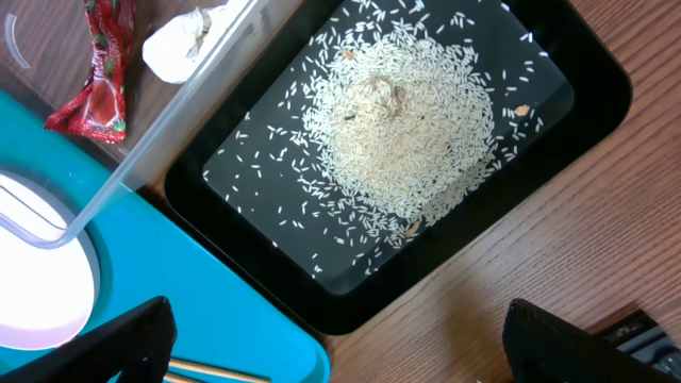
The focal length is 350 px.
(1) Sideways, where's the black tray near <580, 104> compared to the fingertips?
A) 169 mm to the right
B) 169 mm to the left
Solution: A) 169 mm to the right
(2) How far left/right must the TCP travel to sit in line with the red wrapper?
A) 192 mm to the right
B) 192 mm to the left
Solution: B) 192 mm to the left
(3) The black tray near <580, 104>: still ahead of the fingertips after they advance 90 mm in the direction they face?
A) Yes
B) No
Solution: A) Yes
